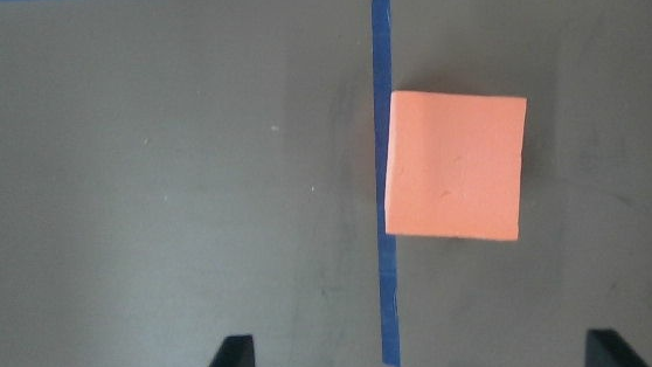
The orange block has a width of 57 millimetres.
